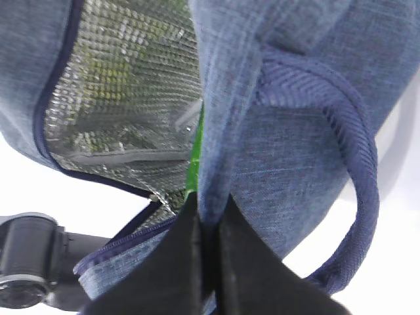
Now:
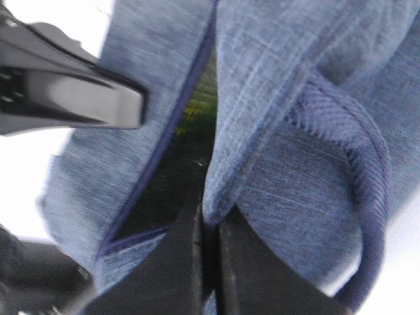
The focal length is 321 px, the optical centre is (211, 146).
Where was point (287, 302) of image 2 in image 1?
on the gripper
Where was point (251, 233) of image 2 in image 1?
on the gripper
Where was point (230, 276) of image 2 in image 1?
on the gripper
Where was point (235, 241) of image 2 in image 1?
on the gripper
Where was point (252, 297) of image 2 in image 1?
on the gripper
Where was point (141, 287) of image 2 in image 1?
on the gripper
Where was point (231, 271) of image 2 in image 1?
on the gripper
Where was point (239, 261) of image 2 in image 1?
on the gripper
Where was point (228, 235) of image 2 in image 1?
on the gripper
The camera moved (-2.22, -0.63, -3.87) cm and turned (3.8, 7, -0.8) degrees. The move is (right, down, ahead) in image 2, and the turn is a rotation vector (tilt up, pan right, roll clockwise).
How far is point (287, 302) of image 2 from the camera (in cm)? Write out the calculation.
Same point in image 1: it moves with the camera, so can't triangulate
Depth by eye ≈ 5.8 cm
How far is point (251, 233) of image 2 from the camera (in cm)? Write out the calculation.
Same point in image 1: it moves with the camera, so can't triangulate
Depth by eye ≈ 8.8 cm
